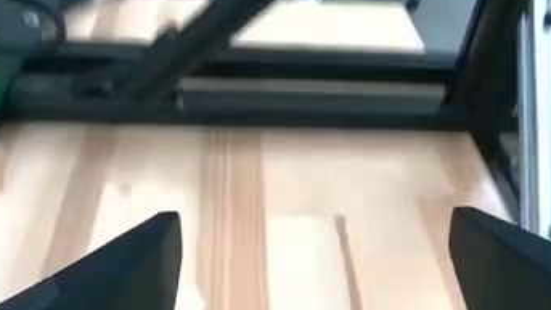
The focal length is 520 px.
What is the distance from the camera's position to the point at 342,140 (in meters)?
0.34

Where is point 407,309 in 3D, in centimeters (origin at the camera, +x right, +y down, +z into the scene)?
(6.3, 7.4, 25.2)

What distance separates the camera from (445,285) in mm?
264

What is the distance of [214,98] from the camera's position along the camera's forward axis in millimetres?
336

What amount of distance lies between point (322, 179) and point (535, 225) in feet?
0.39

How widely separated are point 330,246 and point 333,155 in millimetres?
73

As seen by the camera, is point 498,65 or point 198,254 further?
point 498,65

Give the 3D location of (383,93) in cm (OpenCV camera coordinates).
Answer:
(7.5, -4.3, 36.3)

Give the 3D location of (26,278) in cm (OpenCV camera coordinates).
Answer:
(-11.9, 5.9, 24.6)

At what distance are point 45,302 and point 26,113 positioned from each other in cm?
28.7

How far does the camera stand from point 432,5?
2053mm

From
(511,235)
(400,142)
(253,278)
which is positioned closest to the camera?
(511,235)

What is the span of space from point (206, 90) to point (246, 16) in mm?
71

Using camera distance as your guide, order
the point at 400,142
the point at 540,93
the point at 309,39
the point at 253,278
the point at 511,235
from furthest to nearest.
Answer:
the point at 309,39, the point at 400,142, the point at 540,93, the point at 253,278, the point at 511,235

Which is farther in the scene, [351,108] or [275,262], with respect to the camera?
[351,108]

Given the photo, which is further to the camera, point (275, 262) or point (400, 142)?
point (400, 142)

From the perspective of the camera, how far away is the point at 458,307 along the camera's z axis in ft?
0.84

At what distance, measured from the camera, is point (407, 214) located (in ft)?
0.98

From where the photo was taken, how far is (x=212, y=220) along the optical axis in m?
0.28

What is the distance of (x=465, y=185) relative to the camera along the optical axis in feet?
1.05

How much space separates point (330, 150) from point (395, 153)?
4.3cm

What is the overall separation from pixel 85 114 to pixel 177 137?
0.195 feet

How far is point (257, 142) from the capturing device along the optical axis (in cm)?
33.4
